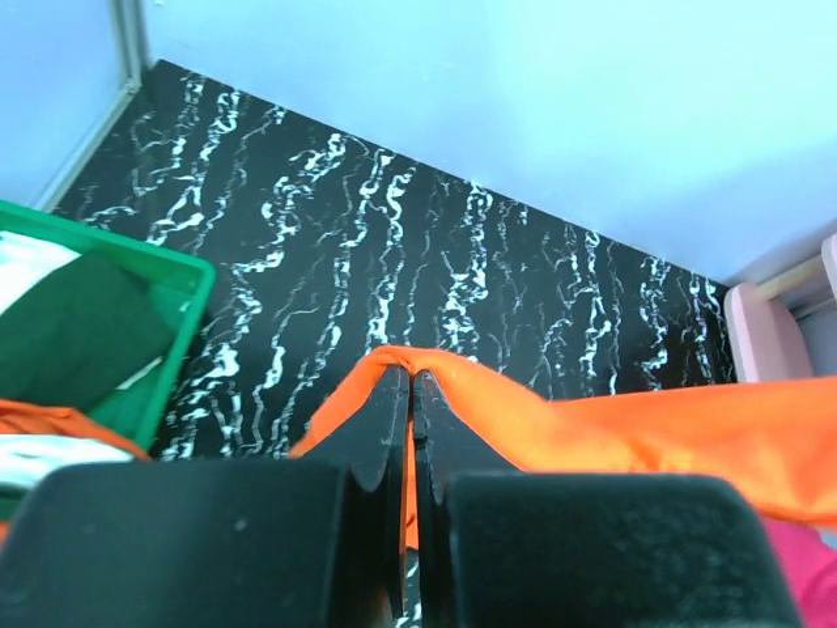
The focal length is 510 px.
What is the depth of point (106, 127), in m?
0.638
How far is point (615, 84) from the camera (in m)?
0.646
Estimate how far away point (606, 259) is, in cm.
86.0
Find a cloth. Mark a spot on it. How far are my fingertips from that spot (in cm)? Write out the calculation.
Where the fingertips would meet: at (413, 385), depth ≈ 14.9 cm
Cloth: at (85, 327), depth ≈ 48.6 cm
Ahead = object depth − fingertip depth = 48.6 − 14.9 = 33.7 cm
Right of the fingertips ≈ -32.0 cm
Down from the fingertips ≈ -1.1 cm
Straight-line distance = √(ahead² + right² + down²) = √(33.7² + (-32.0)² + (-1.1)²) = 46.5 cm
